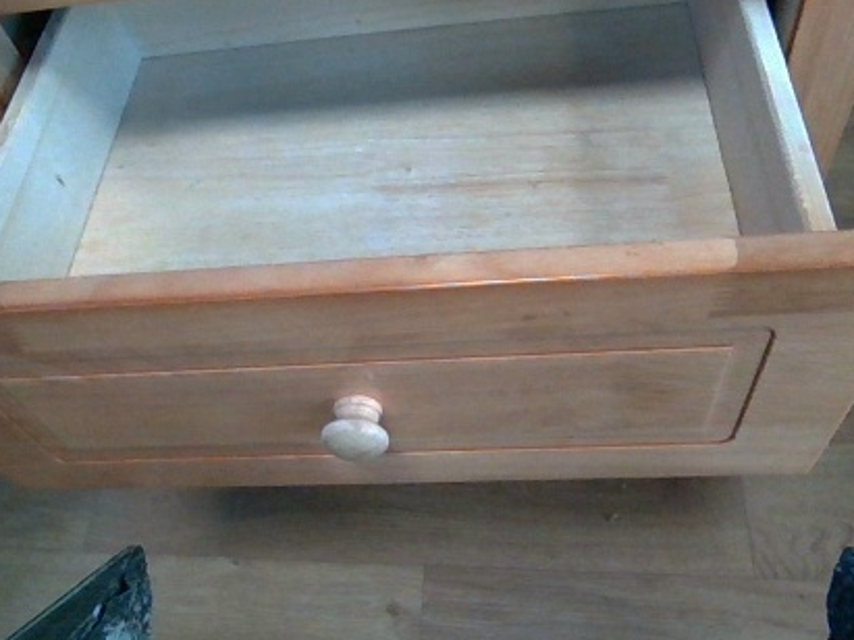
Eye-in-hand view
[request] The round knob — how wide is it in reality?
A: 4.2 cm B: 2.0 cm
[reply] B
[request] Which is nearest the camera out of the round knob and the drawer at pixel (508, 200)?
A: the drawer B: the round knob
[reply] B
